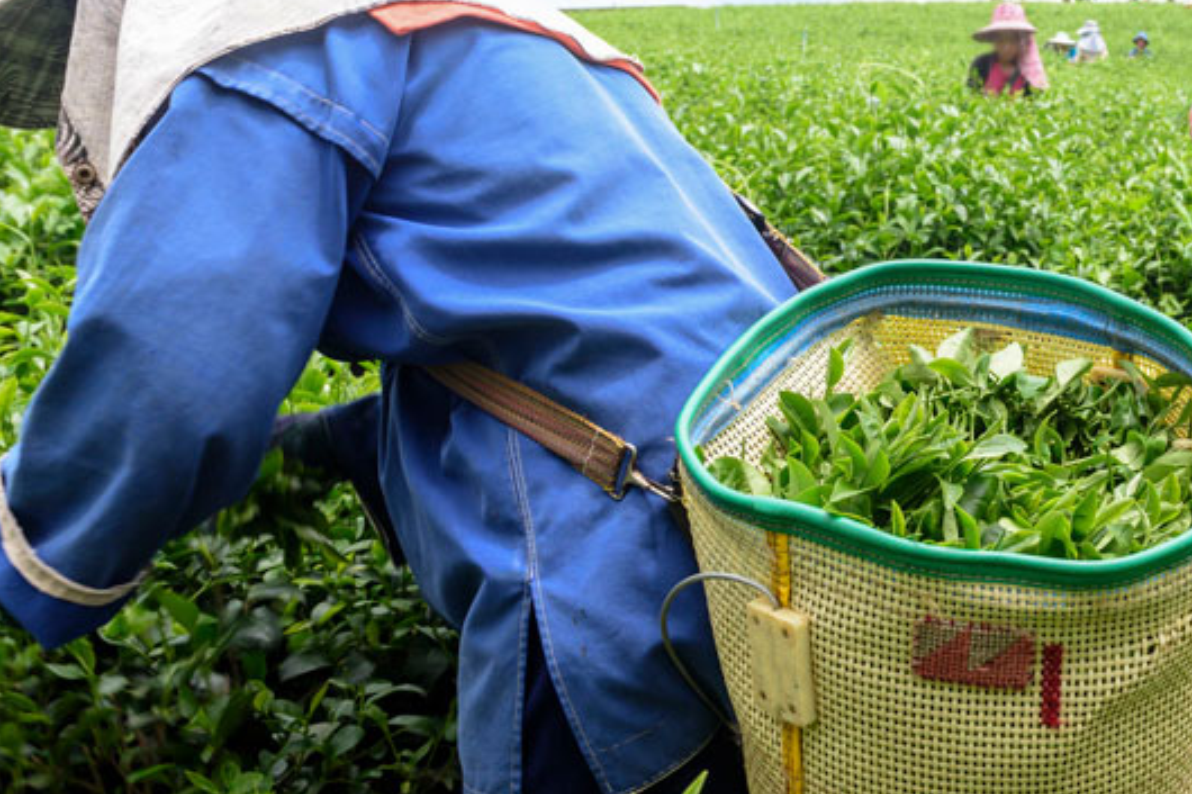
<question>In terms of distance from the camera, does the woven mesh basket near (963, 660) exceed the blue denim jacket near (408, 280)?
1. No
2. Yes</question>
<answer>1.</answer>
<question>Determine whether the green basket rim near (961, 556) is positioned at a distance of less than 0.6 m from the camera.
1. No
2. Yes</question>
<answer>1.</answer>
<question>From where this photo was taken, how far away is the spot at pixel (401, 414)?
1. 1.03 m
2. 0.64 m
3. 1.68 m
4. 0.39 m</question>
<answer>3.</answer>
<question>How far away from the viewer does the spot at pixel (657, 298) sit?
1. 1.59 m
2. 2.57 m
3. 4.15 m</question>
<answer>1.</answer>
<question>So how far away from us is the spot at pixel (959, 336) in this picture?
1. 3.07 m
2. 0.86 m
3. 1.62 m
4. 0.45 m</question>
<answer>3.</answer>
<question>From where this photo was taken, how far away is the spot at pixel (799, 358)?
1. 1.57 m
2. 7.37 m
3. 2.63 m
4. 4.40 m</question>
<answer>1.</answer>
